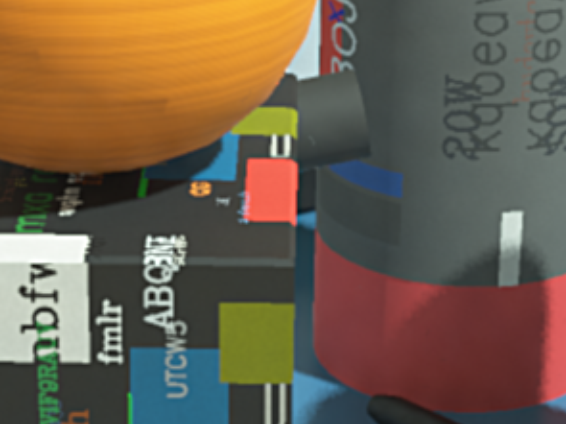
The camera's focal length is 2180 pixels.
The z-distance from the camera to the spot at pixel x=480, y=271 is twenty-four inches.
From where the picture was taken, the spot at pixel x=35, y=16 is about eleven inches away.
The distance from the camera to the spot at pixel x=87, y=160 comes out to twelve inches.
The distance between the lens and the spot at pixel x=286, y=313 is twelve inches.
The real-world distance between the spot at pixel x=286, y=313 and the spot at pixel x=480, y=271 is approximately twelve inches.
The distance from the camera to the spot at pixel x=22, y=388 is twelve inches.
From the lens, the spot at pixel x=179, y=75 is about twelve inches away.
